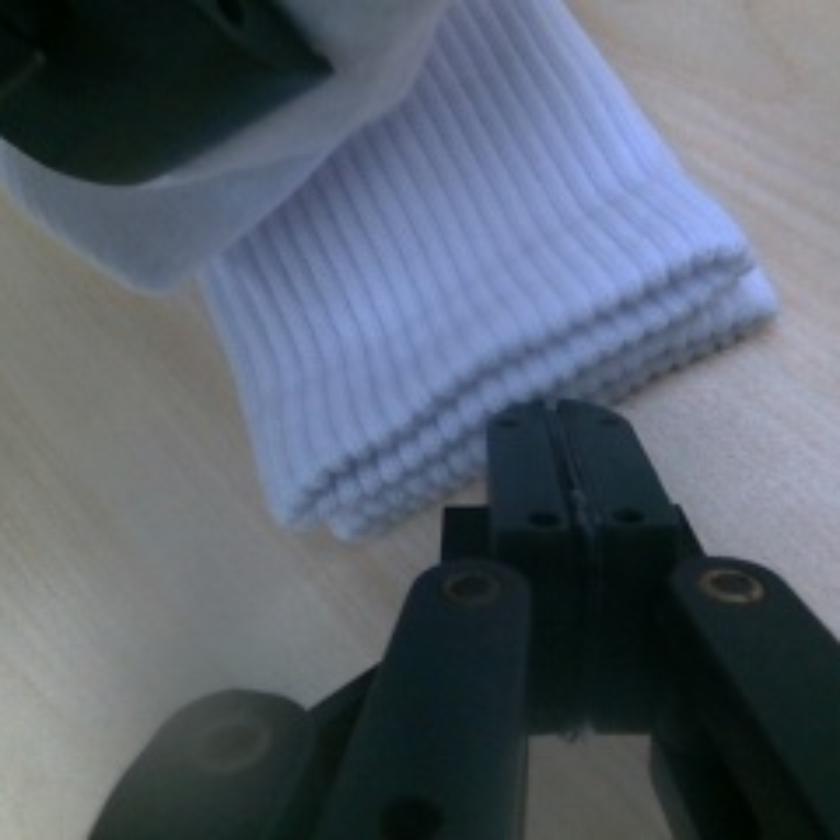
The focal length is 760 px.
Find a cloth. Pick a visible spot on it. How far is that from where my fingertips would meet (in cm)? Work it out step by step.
Where the fingertips would meet: at (545, 463), depth ≈ 11.2 cm
Cloth: at (498, 264), depth ≈ 10.2 cm
Forward = object depth - fingertip depth = 10.2 - 11.2 = -1.0 cm
Right of the fingertips ≈ -0.7 cm
Down from the fingertips ≈ -2.7 cm
Total distance = √(forward² + right² + down²) = √((-1.0)² + (-0.7)² + (-2.7)²) = 3.0 cm
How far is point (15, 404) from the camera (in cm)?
13.6
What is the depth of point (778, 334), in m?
0.111
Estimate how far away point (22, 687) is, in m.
0.124
